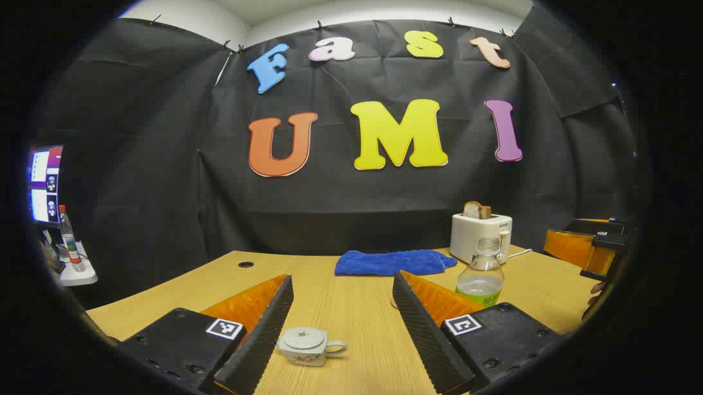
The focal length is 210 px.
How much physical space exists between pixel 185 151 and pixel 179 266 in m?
0.57

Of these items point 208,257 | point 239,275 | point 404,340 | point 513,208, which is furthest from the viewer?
point 208,257

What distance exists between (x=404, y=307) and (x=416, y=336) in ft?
0.10

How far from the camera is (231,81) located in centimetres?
77.7

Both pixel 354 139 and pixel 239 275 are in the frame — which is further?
pixel 354 139

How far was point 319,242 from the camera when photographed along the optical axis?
72.4 centimetres

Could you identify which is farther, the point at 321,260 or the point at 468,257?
the point at 321,260

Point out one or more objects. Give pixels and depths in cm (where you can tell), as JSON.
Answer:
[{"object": "blue cloth", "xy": [394, 262], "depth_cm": 56.1}, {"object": "small white teapot", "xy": [310, 346]}, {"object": "wooden table", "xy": [346, 316], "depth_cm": 32.7}, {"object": "white toaster", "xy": [478, 232], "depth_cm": 46.3}, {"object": "clear water bottle", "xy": [481, 271]}]

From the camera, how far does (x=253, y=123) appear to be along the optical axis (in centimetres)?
77.9

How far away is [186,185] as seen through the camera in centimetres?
67.9

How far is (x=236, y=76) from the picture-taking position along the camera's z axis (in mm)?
779

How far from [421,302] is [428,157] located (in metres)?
0.66

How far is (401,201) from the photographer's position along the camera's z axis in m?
0.69

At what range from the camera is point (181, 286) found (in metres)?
0.34

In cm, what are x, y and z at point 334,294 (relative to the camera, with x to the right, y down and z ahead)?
(-3.7, 25.4, 42.4)

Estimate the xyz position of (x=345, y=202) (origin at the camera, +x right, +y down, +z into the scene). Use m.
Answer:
(-0.022, 0.020, 0.710)

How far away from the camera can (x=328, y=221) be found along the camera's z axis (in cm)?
71.3

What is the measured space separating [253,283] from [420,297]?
493 millimetres
